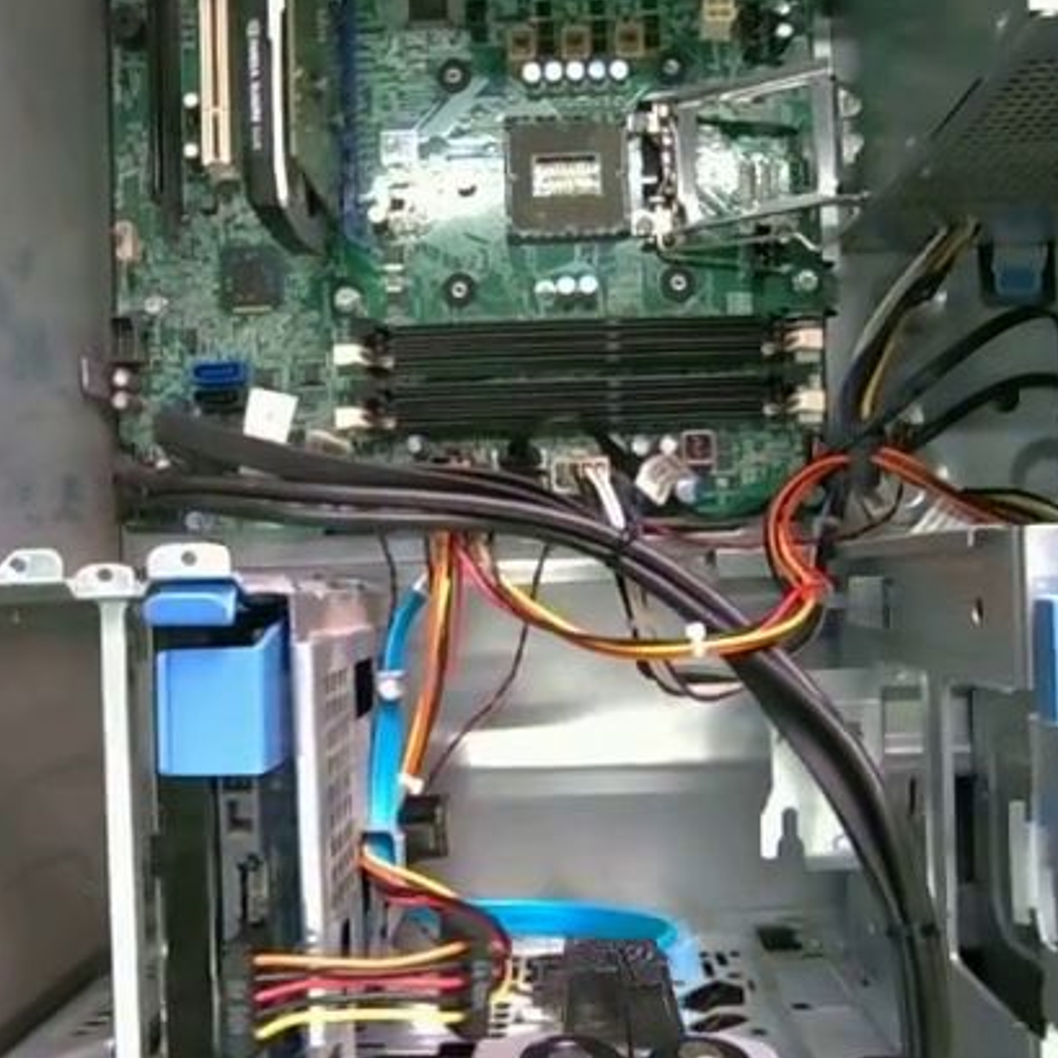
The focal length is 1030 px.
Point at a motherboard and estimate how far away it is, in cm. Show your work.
Position in the image: (394, 244)
Edges: (115, 231), (816, 231)
Span in pixels = 816 - 115 = 701 px
True span: about 23.8 cm
Depth = focal length * true span / span in pixels = 1030 * 23.8 / 701 = 35.0 cm
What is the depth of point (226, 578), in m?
0.212
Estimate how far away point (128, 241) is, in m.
0.348
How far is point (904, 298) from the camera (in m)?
0.332
